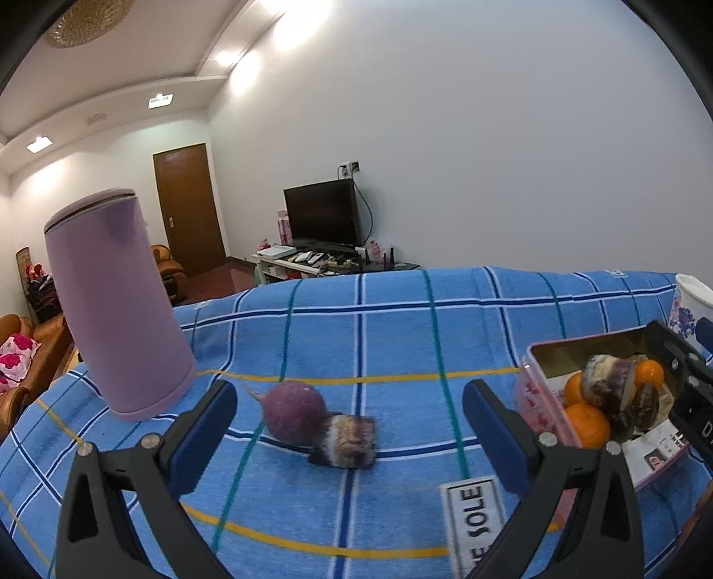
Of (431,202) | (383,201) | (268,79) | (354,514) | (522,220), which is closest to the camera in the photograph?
(354,514)

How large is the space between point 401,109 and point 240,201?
2557 millimetres

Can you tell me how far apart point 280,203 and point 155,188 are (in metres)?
2.456

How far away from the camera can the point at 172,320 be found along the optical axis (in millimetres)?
259

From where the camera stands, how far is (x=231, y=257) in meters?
4.089

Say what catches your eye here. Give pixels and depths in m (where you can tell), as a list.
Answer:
- thin stem [257,396]
- tall lilac cylindrical canister [116,307]: 0.185 m
- blue checked cloth [401,339]: 0.268 m

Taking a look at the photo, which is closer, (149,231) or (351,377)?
(351,377)

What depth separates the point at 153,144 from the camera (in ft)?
9.194

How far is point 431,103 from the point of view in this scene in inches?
42.74

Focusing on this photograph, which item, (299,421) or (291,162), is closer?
(299,421)

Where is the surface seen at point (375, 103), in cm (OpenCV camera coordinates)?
(15.9, -121.6, 131.1)

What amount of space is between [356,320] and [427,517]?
20.4 cm

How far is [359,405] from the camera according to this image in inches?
8.77

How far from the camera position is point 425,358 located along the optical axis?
0.828 ft

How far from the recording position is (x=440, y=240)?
140.5 cm

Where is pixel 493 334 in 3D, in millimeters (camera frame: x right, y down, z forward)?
(150, 31, 255)

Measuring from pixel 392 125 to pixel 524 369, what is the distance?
1568 mm

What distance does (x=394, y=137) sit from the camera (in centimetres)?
133.9
